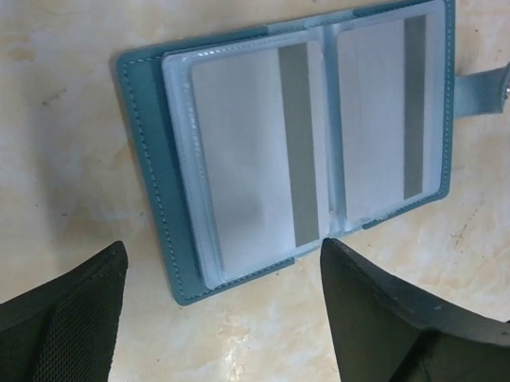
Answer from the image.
(1) What distance is the teal card holder from the camera at? Round it. Write numbers in words.
Solution: seventeen centimetres
(2) How wide is the teal card holder from the gripper's point of view? Round it. Write numbers in words.
Solution: ten centimetres
